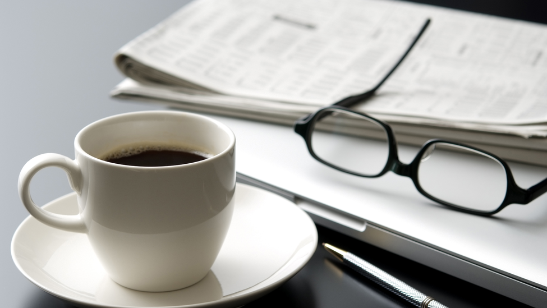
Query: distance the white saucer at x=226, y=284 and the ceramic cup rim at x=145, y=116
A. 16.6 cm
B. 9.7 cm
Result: B.
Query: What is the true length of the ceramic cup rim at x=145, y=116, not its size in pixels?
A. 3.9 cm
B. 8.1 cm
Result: B.
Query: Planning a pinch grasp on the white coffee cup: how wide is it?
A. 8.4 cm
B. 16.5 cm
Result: A.
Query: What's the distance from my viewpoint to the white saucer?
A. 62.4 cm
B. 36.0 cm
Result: B.
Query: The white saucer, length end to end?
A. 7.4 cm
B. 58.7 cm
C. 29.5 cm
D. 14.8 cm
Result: D.
